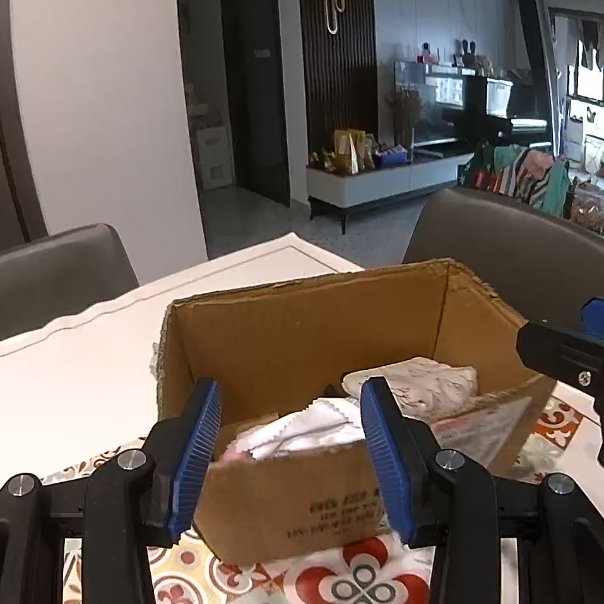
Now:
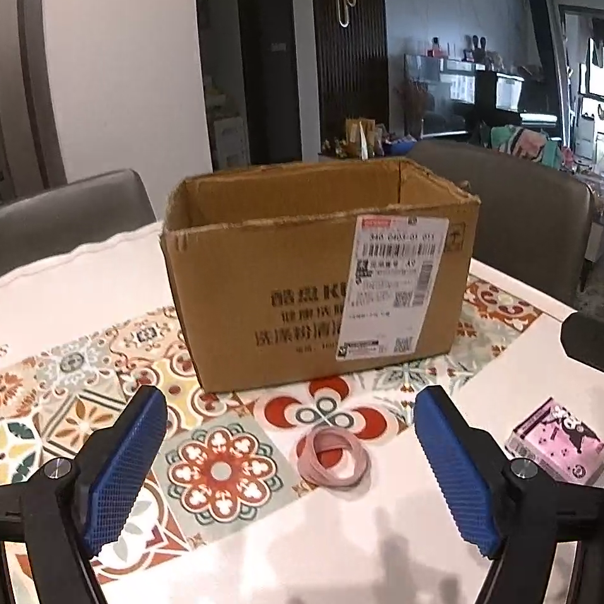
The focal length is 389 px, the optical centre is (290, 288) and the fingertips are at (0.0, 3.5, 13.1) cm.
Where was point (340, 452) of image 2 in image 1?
out of view
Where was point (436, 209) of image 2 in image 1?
[519, 391]
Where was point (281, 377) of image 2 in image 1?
[312, 549]
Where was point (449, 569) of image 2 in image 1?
out of view
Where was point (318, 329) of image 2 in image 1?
[359, 516]
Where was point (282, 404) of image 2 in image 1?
[315, 577]
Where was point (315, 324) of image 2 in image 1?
[357, 514]
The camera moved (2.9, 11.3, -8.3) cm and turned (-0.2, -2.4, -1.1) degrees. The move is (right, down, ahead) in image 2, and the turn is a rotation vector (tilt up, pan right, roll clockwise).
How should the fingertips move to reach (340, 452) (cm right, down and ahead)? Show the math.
In image 1: out of view, so can't triangulate
Depth by eye ≈ 26.1 cm
Right of the camera ≈ 3.6 cm
Down from the camera ≈ 11.8 cm
Offset = (right, down, depth) − fingertips = (3.6, 11.8, 26.1) − (0.0, 3.5, 13.1) = (3.6, 8.3, 13.0) cm
Between the fingers? no
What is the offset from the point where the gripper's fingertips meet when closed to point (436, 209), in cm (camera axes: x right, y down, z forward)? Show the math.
In image 1: (519, 391)
Lens distortion: too large to triangulate
Depth by eye ≈ 25.7 cm
Right of the camera ≈ 10.3 cm
Down from the camera ≈ -5.6 cm
Offset = (right, down, depth) − fingertips = (10.3, -5.6, 25.7) − (0.0, 3.5, 13.1) = (10.3, -9.1, 12.6) cm
Between the fingers? no
